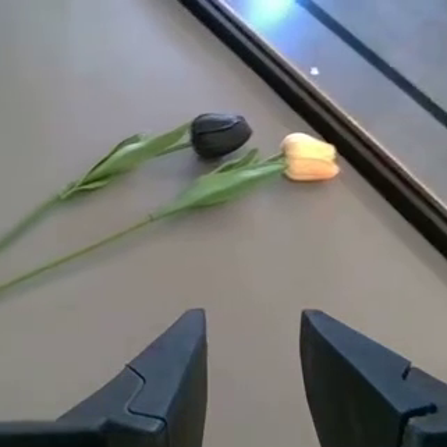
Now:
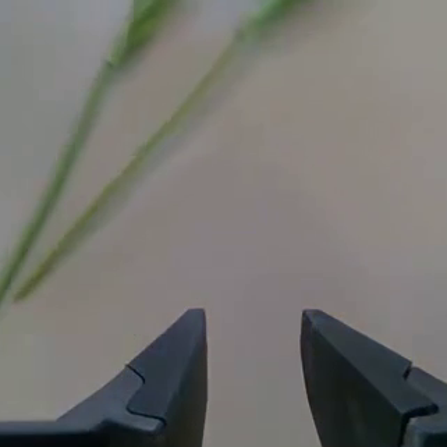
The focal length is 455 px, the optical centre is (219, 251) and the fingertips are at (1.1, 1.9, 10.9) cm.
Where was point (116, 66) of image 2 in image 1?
[62, 199]
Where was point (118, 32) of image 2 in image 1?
[73, 181]
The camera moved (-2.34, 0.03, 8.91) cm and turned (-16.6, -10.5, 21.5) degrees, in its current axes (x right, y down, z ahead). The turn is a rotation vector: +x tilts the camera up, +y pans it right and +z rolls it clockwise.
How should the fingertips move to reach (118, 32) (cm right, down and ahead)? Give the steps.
In image 1: (73, 181)
Lens distortion: small
With the camera's turn undone = (73, 181) rotated by (16.6, 10.5, -21.5) degrees = (112, 92)
Disparity in y = 92 - 32 = 60 px
Pixels from centre = 92 - 251 = -159 px
Depth = (focal length * move down - pixels from centre * move ahead) / disparity = (455 * 0.03 - (-159) * 8.91) / 60 = (13.65 - (-1416.69)) / 60 = 1430.34 / 60 = 23.8 cm
Right of the camera = (x - centre x) * depth / focal length = (118 - 219) * 23.8 / 455 = -5.3 cm
Down from the camera = (y - centre y) * depth / focal length = (32 - 251) * 23.8 / 455 = -11.5 cm
From the fingertips = (right, down, depth) - fingertips = (-5.3, -11.5, 23.8) - (1.1, 1.9, 10.9) = (-6.4, -13.4, 12.9) cm
If I closed now, would that point be between the fingertips? no
